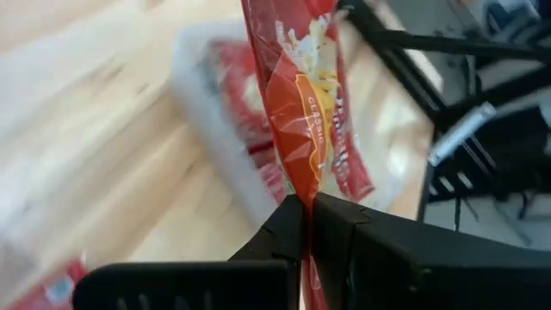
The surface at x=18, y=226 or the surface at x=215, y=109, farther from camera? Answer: the surface at x=215, y=109
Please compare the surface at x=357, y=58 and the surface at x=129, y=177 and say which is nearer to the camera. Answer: the surface at x=129, y=177
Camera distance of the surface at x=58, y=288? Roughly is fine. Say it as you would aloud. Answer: twenty centimetres
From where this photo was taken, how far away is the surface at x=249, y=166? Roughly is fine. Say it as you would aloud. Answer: twenty-seven centimetres
